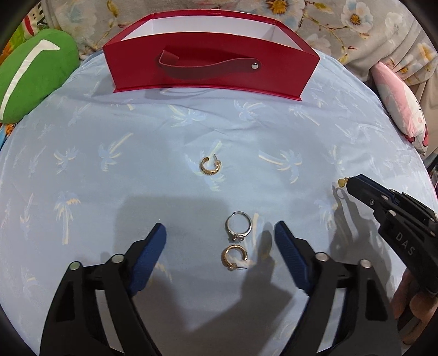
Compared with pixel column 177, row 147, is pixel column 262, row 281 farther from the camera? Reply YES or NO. NO
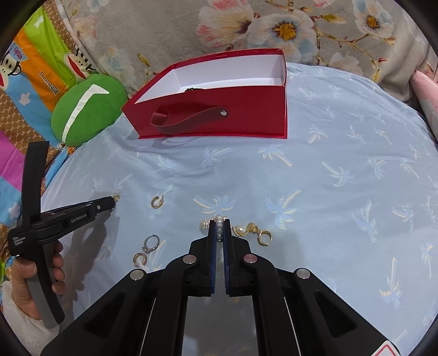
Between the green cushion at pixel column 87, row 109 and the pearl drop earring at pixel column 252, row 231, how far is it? Roughly 70.6 cm in a straight line.
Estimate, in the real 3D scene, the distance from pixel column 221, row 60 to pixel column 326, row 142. Just about 34.4 cm.
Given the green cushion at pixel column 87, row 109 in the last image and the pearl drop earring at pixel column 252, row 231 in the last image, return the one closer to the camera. Pretty sure it's the pearl drop earring.
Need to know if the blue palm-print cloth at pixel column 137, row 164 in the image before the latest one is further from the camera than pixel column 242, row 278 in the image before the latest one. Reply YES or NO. YES
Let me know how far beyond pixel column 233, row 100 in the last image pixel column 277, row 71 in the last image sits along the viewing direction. 12.8 cm more distance.
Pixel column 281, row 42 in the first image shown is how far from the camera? Pixel column 281, row 42 in the first image shown sits about 27.7 cm away.
